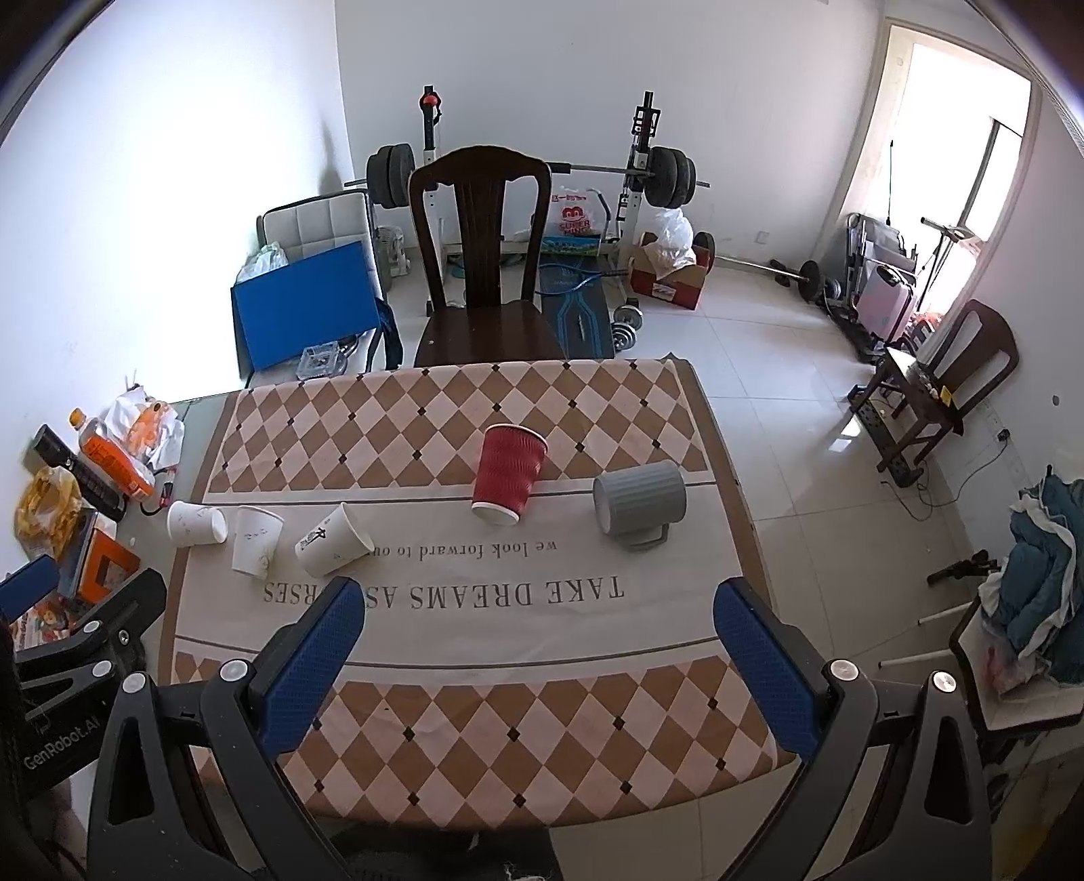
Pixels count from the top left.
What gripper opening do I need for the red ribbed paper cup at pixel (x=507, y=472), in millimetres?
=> Something like 78 millimetres.
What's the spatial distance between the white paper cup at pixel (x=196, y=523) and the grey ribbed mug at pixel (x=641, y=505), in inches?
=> Just about 25.3 inches.
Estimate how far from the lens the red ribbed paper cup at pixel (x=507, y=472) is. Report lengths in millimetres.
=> That's 529 millimetres.
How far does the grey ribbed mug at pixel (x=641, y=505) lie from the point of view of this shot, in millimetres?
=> I'd estimate 502 millimetres.
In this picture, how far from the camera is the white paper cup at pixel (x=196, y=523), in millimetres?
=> About 466 millimetres from the camera.
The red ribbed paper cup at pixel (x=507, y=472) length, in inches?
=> About 5.0 inches, I think.
